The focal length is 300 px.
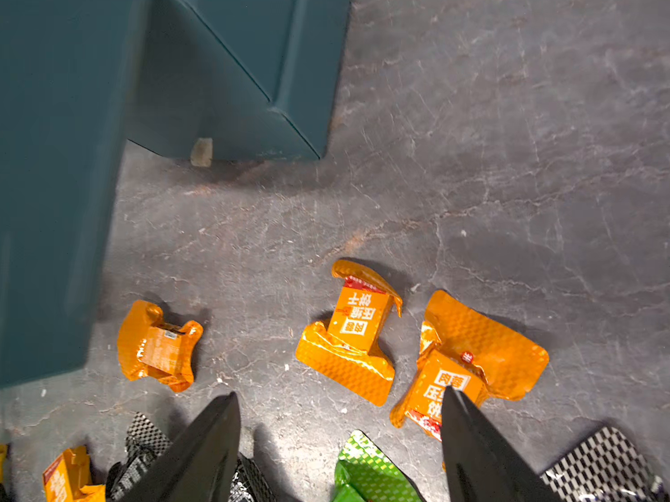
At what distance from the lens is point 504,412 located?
7.18 inches

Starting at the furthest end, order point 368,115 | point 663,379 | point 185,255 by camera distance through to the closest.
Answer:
point 185,255 → point 368,115 → point 663,379

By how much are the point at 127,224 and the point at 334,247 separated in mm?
246

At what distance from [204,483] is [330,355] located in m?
0.14

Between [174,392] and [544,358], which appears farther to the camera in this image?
[174,392]

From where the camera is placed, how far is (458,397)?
0.09m

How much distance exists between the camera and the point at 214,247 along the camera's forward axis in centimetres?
28.1

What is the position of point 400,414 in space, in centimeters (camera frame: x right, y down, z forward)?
(4.2, 9.8, 19.6)

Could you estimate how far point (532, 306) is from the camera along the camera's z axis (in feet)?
0.61

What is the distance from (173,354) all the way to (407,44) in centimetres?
30.8

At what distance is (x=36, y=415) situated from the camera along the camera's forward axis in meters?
0.33

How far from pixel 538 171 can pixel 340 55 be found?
0.577ft

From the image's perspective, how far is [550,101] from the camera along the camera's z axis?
200 millimetres

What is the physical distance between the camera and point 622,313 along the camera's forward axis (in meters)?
0.17

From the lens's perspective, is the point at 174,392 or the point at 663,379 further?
the point at 174,392

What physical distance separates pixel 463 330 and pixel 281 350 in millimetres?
136

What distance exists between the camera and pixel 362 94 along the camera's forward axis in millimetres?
251

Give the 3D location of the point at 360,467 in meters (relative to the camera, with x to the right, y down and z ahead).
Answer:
(0.017, 0.135, 0.204)

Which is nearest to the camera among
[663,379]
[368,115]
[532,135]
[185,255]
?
[663,379]

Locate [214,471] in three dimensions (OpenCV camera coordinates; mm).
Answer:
(-32, 55, 81)

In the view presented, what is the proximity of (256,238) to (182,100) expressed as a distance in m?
0.11

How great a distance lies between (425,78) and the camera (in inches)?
9.19

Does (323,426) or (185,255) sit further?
(185,255)
